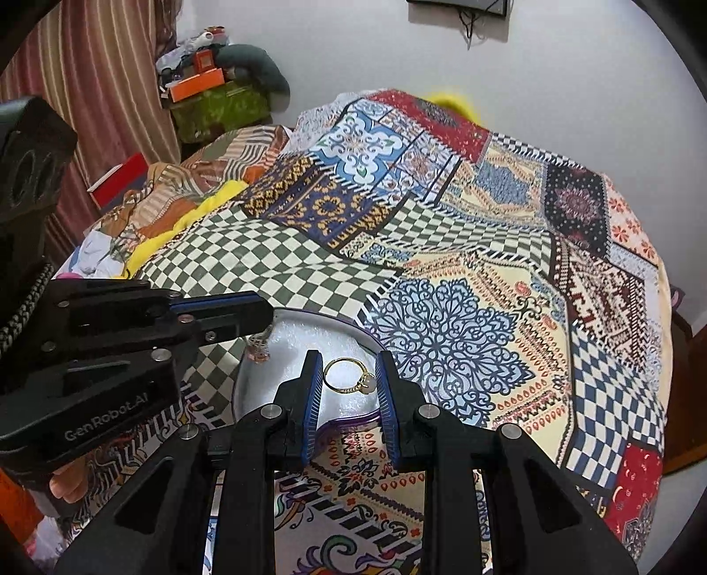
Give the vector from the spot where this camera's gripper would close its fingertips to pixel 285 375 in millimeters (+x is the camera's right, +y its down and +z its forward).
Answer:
(-38, 16, 35)

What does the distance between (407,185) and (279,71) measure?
133.8cm

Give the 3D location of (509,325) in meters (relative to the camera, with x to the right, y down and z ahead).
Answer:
(0.128, 0.026, 0.184)

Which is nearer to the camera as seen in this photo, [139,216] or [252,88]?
[139,216]

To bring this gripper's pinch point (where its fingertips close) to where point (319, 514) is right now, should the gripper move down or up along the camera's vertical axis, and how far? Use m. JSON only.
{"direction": "down", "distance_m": 0.081}

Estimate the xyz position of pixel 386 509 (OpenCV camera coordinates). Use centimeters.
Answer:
(2.1, 11.0, 10.5)

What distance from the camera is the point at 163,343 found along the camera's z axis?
0.270 ft

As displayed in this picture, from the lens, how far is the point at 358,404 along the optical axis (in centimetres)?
14.1

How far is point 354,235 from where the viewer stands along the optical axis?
31.0 centimetres

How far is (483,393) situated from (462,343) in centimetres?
4.1

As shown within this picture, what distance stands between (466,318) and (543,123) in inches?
46.35

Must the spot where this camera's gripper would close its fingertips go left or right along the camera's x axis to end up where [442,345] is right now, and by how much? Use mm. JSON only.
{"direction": "right", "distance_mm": 68}

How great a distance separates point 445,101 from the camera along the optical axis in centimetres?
93.3

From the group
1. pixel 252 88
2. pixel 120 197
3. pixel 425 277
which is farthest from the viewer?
pixel 252 88

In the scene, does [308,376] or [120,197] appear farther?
[120,197]

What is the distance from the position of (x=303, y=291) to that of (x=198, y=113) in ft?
4.731

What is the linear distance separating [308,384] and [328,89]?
151.6 cm

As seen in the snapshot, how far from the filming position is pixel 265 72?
1.053 meters

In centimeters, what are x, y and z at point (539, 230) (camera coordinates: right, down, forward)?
(25.4, -8.0, 28.3)

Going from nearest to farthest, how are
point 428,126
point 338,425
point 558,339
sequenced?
1. point 338,425
2. point 558,339
3. point 428,126

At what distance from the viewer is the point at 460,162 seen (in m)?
0.416

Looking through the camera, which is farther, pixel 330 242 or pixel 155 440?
pixel 330 242

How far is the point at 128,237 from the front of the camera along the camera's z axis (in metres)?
0.547

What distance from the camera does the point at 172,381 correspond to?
7.2 cm

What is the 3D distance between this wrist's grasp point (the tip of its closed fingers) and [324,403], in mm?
32

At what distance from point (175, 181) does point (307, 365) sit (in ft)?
2.833

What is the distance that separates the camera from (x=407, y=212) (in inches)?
13.77
